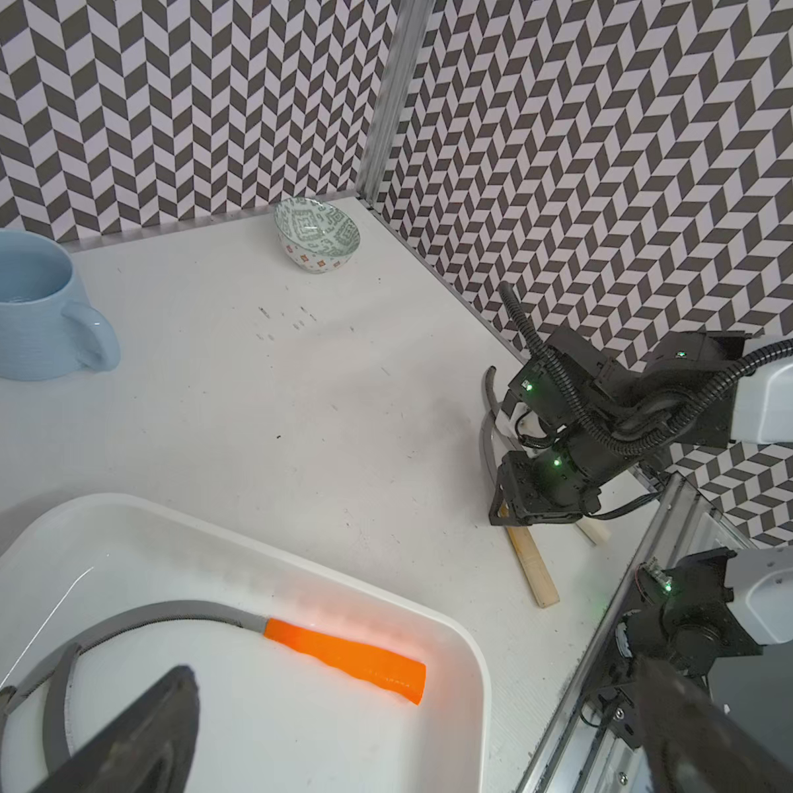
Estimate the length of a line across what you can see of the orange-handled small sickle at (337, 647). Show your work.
Real span ≈ 14.2 cm
Opposite edges: (271, 618), (423, 685)
Span in the image = √((423 - 271)² + (685 - 618)²) = 166 px
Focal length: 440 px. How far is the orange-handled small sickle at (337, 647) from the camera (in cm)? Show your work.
Depth = focal length · real span / span in the image = 440 · 14.2 / 166 = 37.6 cm
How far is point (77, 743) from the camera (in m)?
0.297
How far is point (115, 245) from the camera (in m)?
0.532
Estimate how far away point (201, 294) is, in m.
0.539
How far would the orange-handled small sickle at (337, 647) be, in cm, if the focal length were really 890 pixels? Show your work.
Depth = focal length · real span / span in the image = 890 · 14.2 / 166 = 76.1 cm
